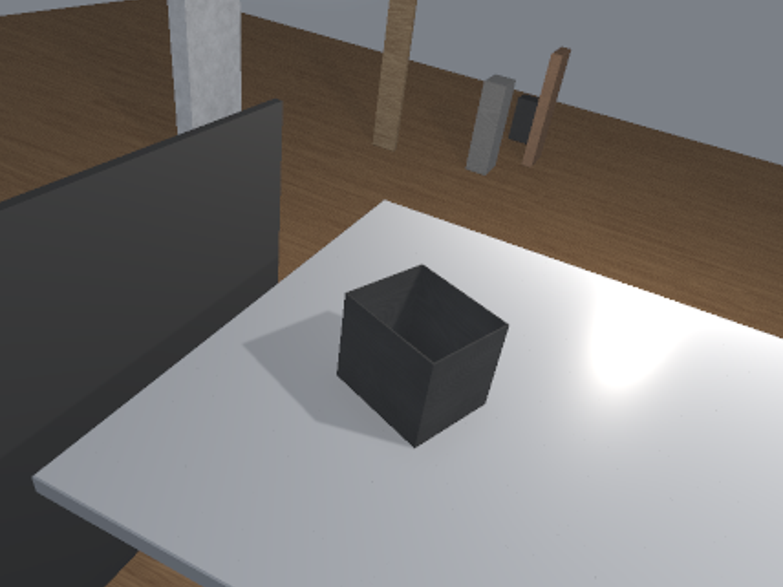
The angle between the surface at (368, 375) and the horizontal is 90°.
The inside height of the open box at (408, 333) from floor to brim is 0.142 meters.
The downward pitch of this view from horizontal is 35°.
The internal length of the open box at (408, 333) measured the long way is 0.160 meters.
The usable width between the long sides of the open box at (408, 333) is 0.134 meters.
